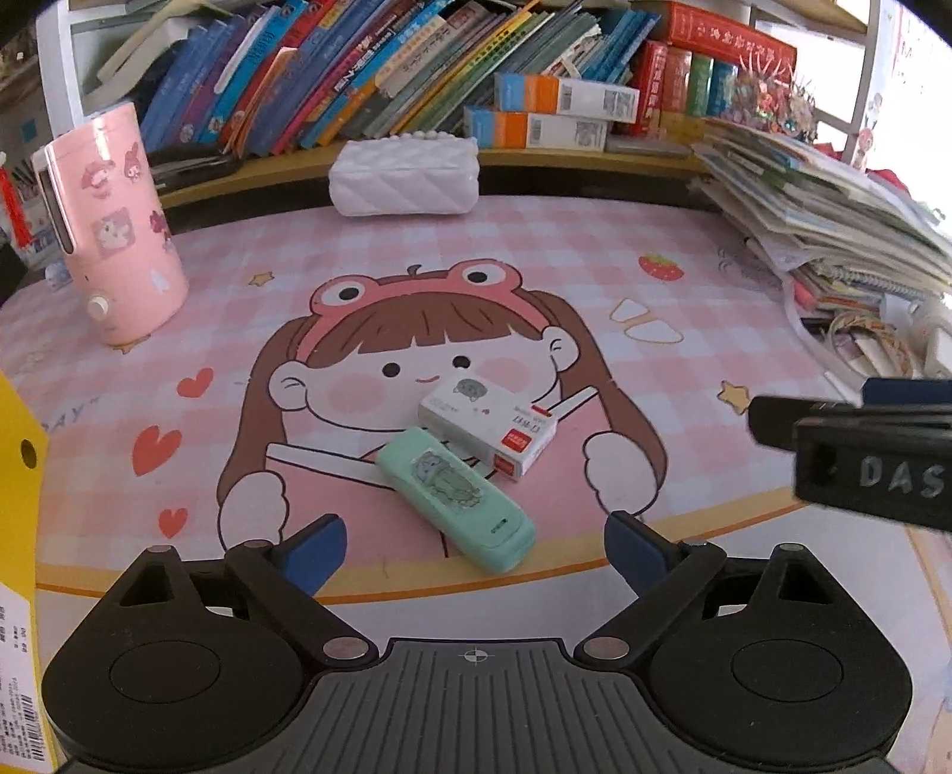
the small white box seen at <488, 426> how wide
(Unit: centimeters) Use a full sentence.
A grasp on the small white box seen at <488, 426> requires a jaw opening of about 3.3 centimeters.

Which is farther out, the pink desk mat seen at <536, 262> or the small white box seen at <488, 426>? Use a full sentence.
Of the pink desk mat seen at <536, 262> and the small white box seen at <488, 426>, the one sitting further away is the pink desk mat.

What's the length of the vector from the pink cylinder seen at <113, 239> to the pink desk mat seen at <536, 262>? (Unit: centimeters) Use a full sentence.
A string stretched from the pink cylinder seen at <113, 239> to the pink desk mat seen at <536, 262> would measure 29.7 centimeters.

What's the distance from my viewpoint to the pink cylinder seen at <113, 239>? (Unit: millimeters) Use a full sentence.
The pink cylinder seen at <113, 239> lies at roughly 196 millimeters from the camera.

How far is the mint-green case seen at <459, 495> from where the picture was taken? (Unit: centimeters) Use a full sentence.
The range from the camera to the mint-green case seen at <459, 495> is 15.9 centimeters.

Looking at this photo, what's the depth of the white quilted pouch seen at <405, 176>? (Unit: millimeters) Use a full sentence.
Seen from the camera, the white quilted pouch seen at <405, 176> lies at a depth of 315 millimeters.

